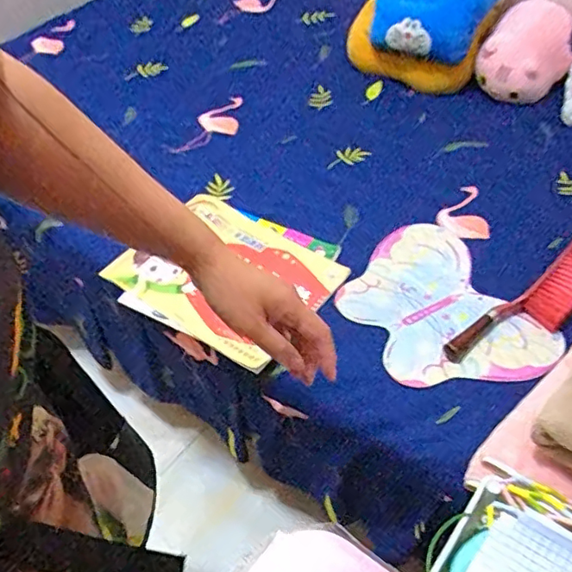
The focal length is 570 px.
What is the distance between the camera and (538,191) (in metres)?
1.207

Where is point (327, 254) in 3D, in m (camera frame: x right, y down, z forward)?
(0.079, -0.051, 1.065)

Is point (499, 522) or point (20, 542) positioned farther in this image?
point (499, 522)

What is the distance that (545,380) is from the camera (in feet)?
2.642

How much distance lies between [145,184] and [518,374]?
62.2cm

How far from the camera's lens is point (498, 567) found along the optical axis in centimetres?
55.3

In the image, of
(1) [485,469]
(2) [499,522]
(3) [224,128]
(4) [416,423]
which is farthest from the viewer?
(3) [224,128]

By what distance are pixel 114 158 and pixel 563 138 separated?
110.1 centimetres

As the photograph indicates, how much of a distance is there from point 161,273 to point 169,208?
58.5 centimetres

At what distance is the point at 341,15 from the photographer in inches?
67.78

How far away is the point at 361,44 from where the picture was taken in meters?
1.551

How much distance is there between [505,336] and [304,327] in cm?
50.8

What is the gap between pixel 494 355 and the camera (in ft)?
2.789

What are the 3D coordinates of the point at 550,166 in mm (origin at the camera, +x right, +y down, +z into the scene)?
(568, -250, 1225)

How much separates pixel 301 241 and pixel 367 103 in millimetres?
546

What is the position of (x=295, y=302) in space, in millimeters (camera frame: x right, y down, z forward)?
(9, 17, 498)

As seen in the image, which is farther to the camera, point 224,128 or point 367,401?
point 224,128

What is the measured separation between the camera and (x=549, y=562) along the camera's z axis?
538 mm

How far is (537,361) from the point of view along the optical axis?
2.744ft

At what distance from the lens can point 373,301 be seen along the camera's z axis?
975 millimetres

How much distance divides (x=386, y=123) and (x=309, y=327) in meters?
1.043

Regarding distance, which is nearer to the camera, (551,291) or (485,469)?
(485,469)

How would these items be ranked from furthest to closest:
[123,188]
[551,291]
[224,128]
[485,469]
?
[224,128] → [551,291] → [485,469] → [123,188]
